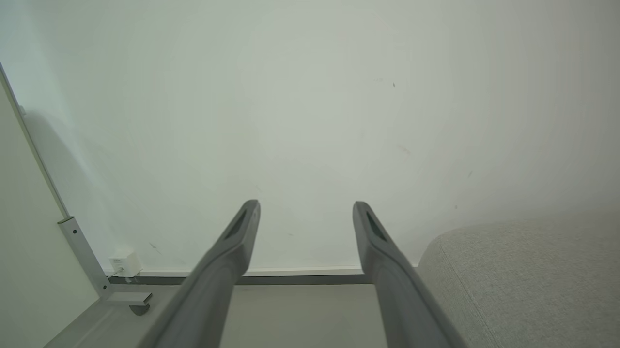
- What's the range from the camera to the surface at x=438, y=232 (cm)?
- 68.0 cm
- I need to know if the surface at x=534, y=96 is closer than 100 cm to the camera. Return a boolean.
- true
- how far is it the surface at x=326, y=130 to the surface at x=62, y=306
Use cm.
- 94.3 cm
